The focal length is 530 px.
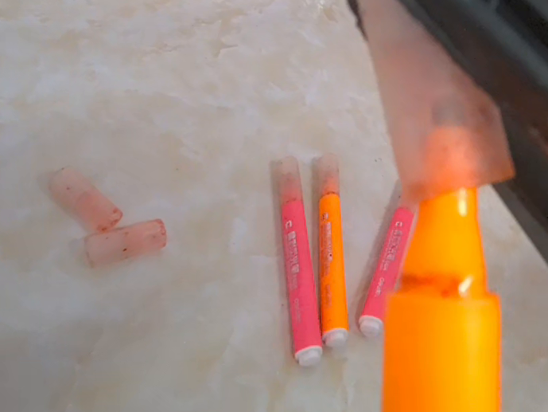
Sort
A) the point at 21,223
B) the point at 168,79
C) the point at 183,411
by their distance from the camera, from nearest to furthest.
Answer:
the point at 183,411 < the point at 21,223 < the point at 168,79

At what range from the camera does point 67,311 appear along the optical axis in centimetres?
30.1

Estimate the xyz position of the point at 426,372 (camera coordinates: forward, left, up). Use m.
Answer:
(0.065, -0.019, -0.019)

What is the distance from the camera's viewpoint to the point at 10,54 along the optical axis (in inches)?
14.81

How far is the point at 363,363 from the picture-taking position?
0.328 metres

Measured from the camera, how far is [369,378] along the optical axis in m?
0.323

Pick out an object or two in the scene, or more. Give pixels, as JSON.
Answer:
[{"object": "pen cap", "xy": [436, 106]}]

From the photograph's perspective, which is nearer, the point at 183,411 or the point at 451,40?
the point at 451,40

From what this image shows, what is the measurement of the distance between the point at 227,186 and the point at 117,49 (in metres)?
0.123

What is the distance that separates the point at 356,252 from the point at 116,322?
0.148 metres

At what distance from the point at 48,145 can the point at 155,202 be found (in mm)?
63

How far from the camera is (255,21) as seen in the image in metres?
0.477

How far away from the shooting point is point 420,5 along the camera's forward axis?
6.3cm

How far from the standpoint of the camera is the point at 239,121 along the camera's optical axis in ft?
1.327

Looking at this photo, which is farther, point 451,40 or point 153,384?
point 153,384

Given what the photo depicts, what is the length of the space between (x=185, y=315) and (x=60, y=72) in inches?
6.70

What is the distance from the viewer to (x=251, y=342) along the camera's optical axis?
317 mm

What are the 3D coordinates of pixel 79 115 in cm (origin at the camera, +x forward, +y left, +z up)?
(36.6, 11.0, 5.3)
